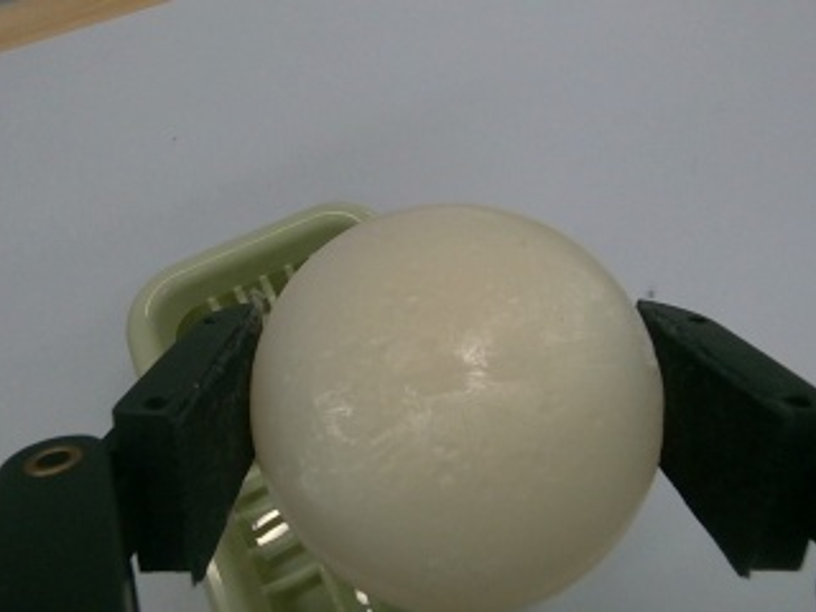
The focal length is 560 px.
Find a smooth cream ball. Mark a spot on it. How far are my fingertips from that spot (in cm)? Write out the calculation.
Where the fingertips would meet: pixel (437, 343), depth ≈ 11.4 cm
Smooth cream ball: pixel (460, 399), depth ≈ 7.2 cm
Ahead = object depth - fingertip depth = 7.2 - 11.4 = -4.2 cm
Right of the fingertips ≈ -0.1 cm
Down from the fingertips ≈ 0.5 cm
Straight-line distance = √(ahead² + right² + down²) = √((-4.2)² + (-0.1)² + 0.5²) = 4.2 cm
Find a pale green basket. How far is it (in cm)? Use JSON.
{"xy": [263, 577], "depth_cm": 14.0}
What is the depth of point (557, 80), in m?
0.24
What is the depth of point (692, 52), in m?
0.25
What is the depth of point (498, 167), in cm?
22.2
